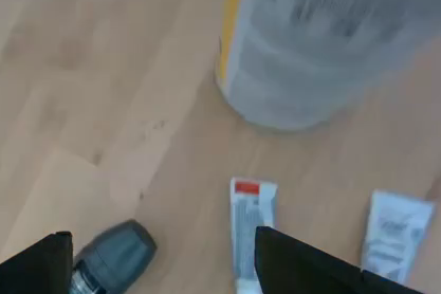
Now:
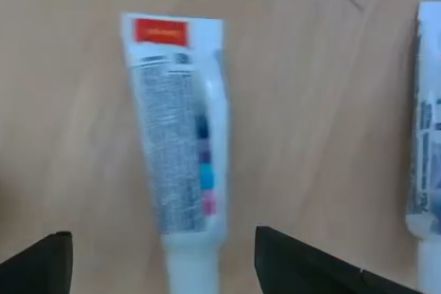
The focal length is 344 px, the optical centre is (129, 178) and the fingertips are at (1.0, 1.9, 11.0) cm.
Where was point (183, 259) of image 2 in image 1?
[244, 291]
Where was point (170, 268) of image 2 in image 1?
out of view
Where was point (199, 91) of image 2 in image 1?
[261, 219]
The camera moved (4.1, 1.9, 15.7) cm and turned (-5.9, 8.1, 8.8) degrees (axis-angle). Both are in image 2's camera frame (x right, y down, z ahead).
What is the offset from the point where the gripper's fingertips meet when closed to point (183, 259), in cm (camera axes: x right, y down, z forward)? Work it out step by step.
Match in image 1: (244, 291)
Lens distortion: small
Without the rotation = (244, 291) rotated by (5.9, -8.1, -8.8) degrees = (202, 236)
Parallax in y = 236 - 259 = -23 px
Pixels from centre = 236 - 178 = 58 px
Depth = (focal length * move down - pixels from centre * move ahead) / parallax = (344 * 1.9 - 58 * 15.7) / (-23) = (653.6 - 910.6) / (-23) = -257 / (-23) = 11.2 cm
Right of the camera = (x - centre x) * depth / focal length = (183 - 129) * 11.2 / 344 = 1.8 cm
Down from the camera = (y - centre y) * depth / focal length = (259 - 178) * 11.2 / 344 = 2.6 cm
From the fingertips = (right, down, depth) - fingertips = (1.8, 2.6, 11.2) - (1.0, 1.9, 11.0) = (0.8, 0.7, 0.2) cm
Would closing now pinch that exact spot? yes
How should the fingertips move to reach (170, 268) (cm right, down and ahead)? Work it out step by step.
Match in image 1: out of view, so can't triangulate
Estimated depth: about 11.6 cm
Right of the camera = (x - centre x) * depth / focal length = (170 - 129) * 11.6 / 344 = 1.4 cm
Down from the camera = (y - centre y) * depth / focal length = (268 - 178) * 11.6 / 344 = 3.0 cm
From the fingertips = (right, down, depth) - fingertips = (1.4, 3.0, 11.6) - (1.0, 1.9, 11.0) = (0.4, 1.1, 0.6) cm
Would closing now pinch that exact spot? maybe
